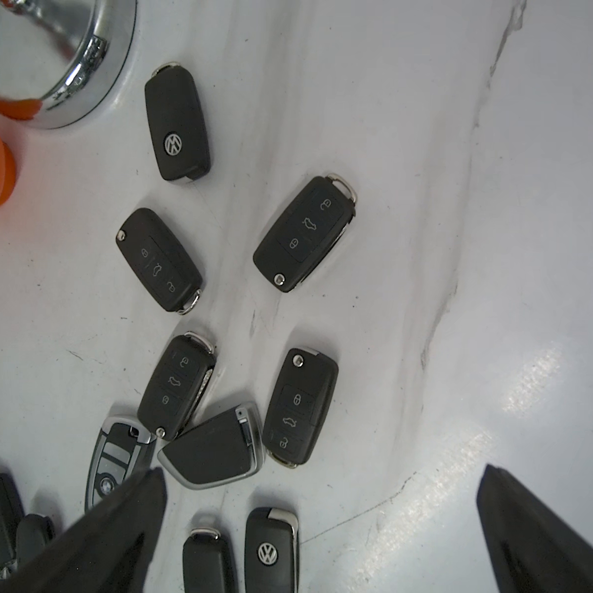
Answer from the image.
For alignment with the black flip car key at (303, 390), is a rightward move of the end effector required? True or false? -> False.
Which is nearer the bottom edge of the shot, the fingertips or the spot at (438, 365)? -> The fingertips.
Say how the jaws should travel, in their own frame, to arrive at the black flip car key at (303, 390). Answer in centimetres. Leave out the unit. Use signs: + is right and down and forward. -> [-1.2, 4.5, 8.9]
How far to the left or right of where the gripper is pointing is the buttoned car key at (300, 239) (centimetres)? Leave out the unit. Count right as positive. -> -1.4
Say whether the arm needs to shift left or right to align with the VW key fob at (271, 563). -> left
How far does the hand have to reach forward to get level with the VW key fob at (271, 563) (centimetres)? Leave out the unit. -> 5.2
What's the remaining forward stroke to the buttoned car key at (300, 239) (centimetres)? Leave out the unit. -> 12.3
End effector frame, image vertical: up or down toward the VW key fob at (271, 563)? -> down
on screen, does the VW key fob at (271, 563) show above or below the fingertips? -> Below.
